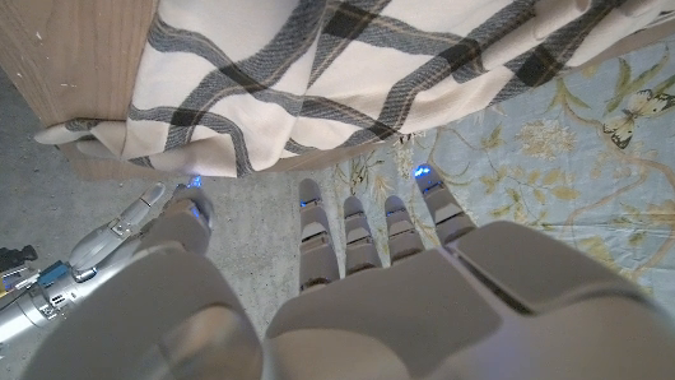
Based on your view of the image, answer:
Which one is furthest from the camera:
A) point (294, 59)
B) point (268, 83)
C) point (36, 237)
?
point (36, 237)

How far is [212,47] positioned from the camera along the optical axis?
0.815ft

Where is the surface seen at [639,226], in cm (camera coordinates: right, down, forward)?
(48.0, 5.4, 46.2)

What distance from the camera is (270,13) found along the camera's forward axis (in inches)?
8.29

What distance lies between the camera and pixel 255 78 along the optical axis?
27.3 centimetres

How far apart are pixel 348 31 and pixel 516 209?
1.701 ft

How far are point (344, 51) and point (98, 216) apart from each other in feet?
2.55

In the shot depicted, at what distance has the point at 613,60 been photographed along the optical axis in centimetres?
48.3

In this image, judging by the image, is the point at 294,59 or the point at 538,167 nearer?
the point at 294,59

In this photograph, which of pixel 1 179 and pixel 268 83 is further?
pixel 1 179

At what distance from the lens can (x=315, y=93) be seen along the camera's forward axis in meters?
0.40

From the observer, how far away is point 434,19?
0.926ft

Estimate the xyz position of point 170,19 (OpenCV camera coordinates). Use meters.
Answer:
(-0.126, -0.117, 0.215)

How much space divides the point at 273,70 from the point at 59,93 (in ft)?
0.82

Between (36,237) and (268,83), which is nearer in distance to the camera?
(268,83)

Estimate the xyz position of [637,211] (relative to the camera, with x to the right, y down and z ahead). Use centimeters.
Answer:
(47.8, 3.2, 46.4)

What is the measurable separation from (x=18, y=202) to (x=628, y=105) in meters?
1.22

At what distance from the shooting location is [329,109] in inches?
16.71

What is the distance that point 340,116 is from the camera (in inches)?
16.99

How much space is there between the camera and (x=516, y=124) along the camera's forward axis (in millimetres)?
596

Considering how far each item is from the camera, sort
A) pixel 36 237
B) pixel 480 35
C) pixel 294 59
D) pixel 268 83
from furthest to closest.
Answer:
1. pixel 36 237
2. pixel 480 35
3. pixel 268 83
4. pixel 294 59

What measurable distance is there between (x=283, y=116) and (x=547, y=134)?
0.51 meters

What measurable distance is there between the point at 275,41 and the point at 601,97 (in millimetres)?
557
